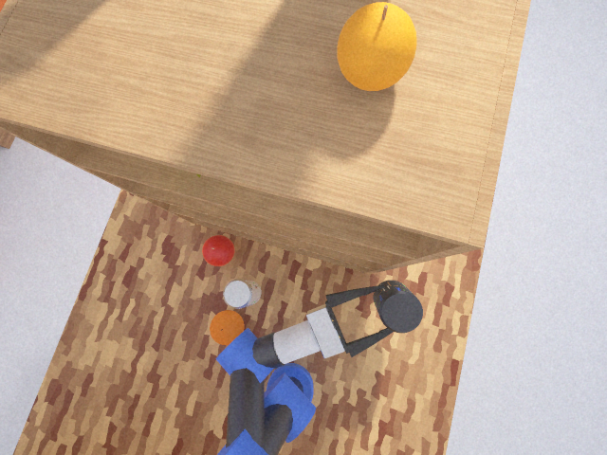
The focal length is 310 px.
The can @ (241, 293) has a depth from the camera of 68.6 cm.
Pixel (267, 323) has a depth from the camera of 78.9 cm.
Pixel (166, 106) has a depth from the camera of 28.5 cm.
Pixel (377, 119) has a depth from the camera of 27.3 cm.
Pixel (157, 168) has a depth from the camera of 42.3 cm.
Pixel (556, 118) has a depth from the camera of 157.0 cm.
